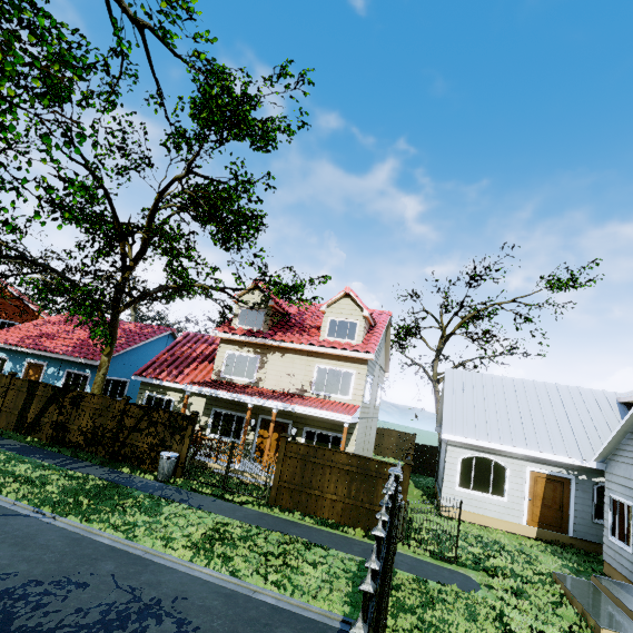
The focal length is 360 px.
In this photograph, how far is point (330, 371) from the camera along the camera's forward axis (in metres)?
17.1

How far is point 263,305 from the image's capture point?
19003 millimetres

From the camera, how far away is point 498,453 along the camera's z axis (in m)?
14.5

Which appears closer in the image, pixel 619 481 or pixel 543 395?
pixel 619 481

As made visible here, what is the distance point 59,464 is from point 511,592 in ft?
50.2

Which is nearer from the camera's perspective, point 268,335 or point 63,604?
point 63,604

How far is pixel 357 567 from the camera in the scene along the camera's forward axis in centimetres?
891

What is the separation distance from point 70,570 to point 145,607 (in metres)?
1.98

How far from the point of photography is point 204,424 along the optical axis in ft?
59.5

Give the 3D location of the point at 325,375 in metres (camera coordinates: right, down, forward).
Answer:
(0.46, 2.93, 17.12)

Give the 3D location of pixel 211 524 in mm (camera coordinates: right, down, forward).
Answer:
(-2998, 6036, 10133)

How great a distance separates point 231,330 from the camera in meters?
18.8

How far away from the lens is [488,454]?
47.9 ft

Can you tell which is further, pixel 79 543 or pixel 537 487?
pixel 537 487

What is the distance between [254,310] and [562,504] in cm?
1617

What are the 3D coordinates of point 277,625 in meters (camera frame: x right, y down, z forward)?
(-0.71, 5.69, 6.33)

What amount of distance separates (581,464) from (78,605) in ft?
52.8

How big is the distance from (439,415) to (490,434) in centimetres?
598

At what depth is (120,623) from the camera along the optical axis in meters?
5.77

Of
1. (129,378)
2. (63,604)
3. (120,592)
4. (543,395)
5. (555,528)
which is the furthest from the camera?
(129,378)

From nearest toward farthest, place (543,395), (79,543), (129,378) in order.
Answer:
(79,543) → (543,395) → (129,378)

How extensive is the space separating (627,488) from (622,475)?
454mm

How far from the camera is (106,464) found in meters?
13.9
